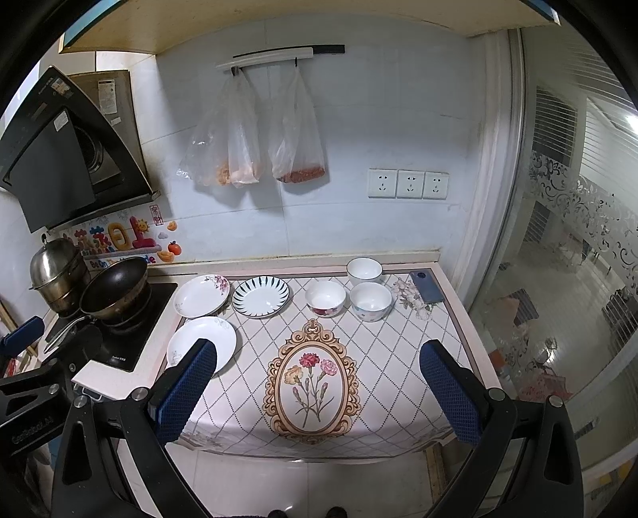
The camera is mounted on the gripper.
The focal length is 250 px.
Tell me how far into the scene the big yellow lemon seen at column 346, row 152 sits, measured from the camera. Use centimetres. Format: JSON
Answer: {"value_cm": null}
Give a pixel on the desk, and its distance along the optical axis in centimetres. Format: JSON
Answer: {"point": [398, 358], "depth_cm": 55}
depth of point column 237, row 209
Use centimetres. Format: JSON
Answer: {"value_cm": 74}
